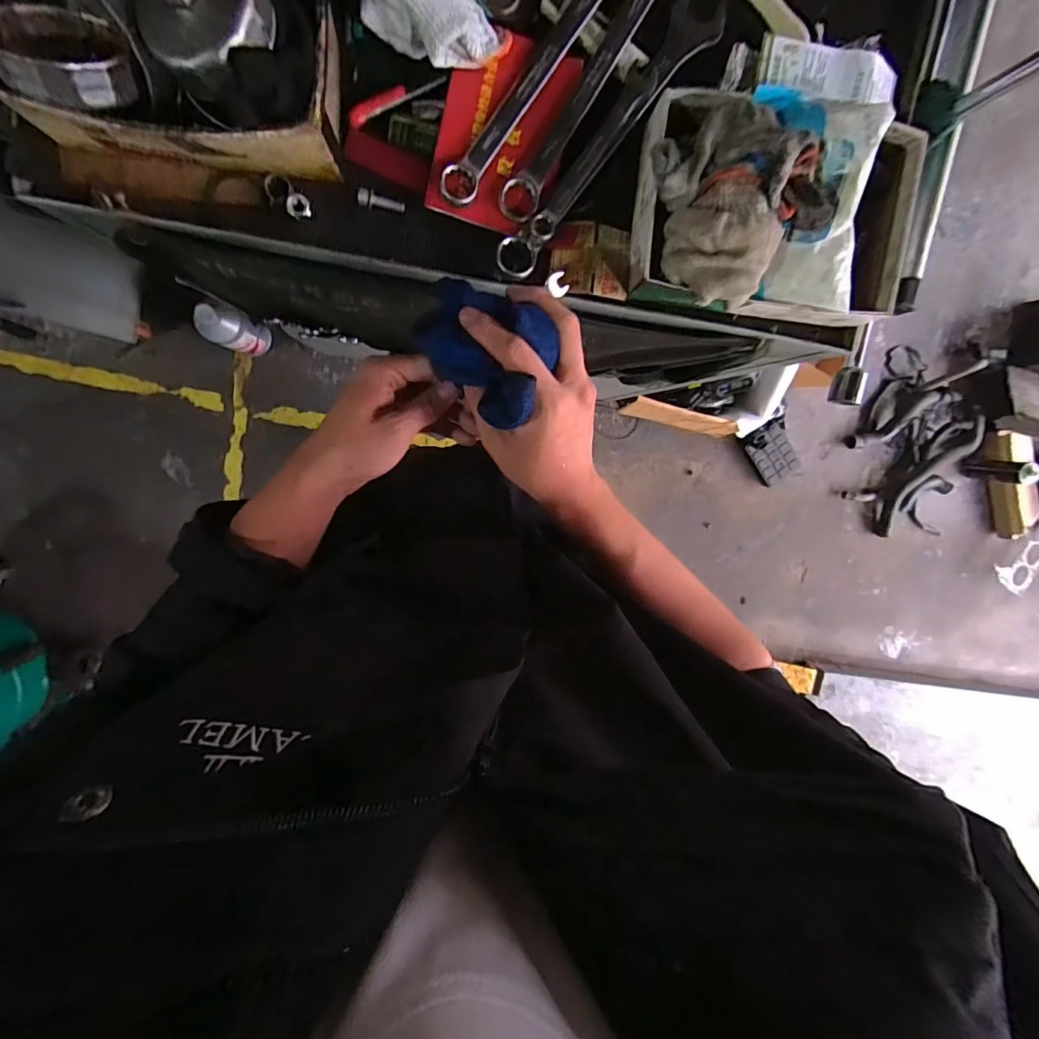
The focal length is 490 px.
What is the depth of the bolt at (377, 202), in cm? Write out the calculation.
Endpoints: (355, 195), (405, 207)
Actual span: about 4.2 cm
Span in pixels = sqrt((405 - 355)^2 + (207 - 195)^2) = 51 px
Distance from the camera = focal length * actual span / span in pixels = 490 * 4.2 / 51 = 40.4 cm
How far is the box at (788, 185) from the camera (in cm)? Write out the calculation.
Endpoints: (637, 176), (921, 176)
Actual span: about 22.7 cm
Span in pixels = 921 - 637 = 284 px
Distance from the camera = focal length * actual span / span in pixels = 490 * 22.7 / 284 = 39.2 cm
